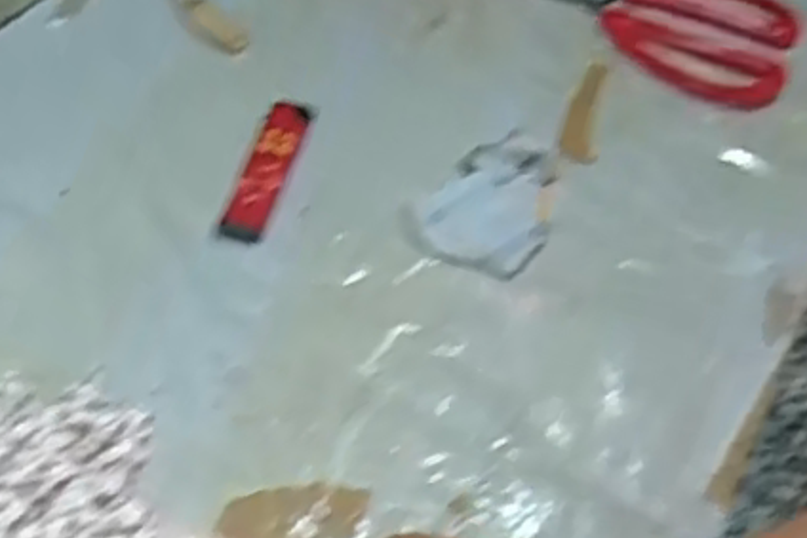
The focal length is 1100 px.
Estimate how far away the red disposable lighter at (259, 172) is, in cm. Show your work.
Opposite edges: (295, 103), (236, 240)
True span ≈ 6.0 cm
Apparent span = √((295 - 236)² + (240 - 103)²) = 149 px
Depth = focal length · true span / apparent span = 1100 · 6.0 / 149 = 44.3 cm
